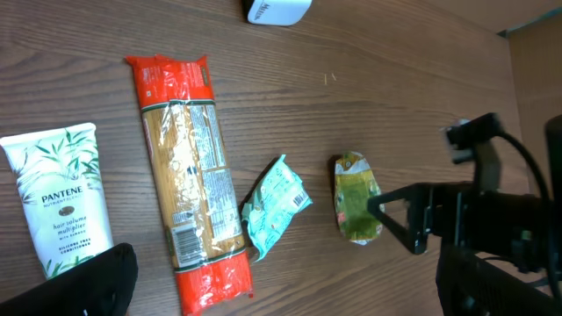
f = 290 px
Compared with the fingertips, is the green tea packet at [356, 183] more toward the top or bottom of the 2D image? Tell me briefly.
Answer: The green tea packet at [356, 183] is closer to the top edge than the fingertips.
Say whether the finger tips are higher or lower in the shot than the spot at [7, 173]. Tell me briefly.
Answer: In the shot, the finger tips appear lower than the spot at [7, 173].
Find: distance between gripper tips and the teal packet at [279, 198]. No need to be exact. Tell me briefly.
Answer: approx 28 cm
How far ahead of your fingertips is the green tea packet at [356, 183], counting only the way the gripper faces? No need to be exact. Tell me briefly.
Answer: 28 cm more.
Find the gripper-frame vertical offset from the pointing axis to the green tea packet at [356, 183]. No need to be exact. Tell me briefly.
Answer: The gripper should go 14 cm down.
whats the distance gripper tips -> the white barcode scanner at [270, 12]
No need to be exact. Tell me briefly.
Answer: I estimate 39 cm.
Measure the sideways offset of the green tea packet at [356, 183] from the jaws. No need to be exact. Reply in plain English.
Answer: 11 cm right to line up with the green tea packet at [356, 183].
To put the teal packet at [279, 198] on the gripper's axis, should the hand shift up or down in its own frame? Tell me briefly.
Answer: The gripper should go down.
